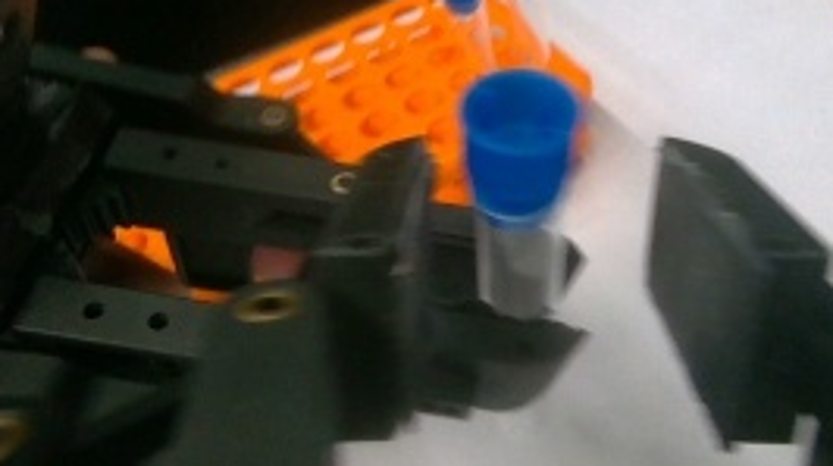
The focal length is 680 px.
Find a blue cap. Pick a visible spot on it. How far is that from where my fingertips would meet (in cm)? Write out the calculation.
Where the fingertips would meet: pixel (528, 198), depth ~ 11.2 cm
Blue cap: pixel (518, 104), depth ~ 8.9 cm
Ahead = object depth - fingertip depth = 8.9 - 11.2 = -2.3 cm
Right of the fingertips ~ -0.3 cm
Down from the fingertips ~ -1.4 cm
Straight-line distance = sqrt(ahead**2 + right**2 + down**2) = sqrt((-2.3)**2 + (-0.3)**2 + (-1.4)**2) = 2.7 cm
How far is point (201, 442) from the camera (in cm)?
5.1
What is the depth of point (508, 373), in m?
0.113
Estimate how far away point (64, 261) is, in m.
0.125
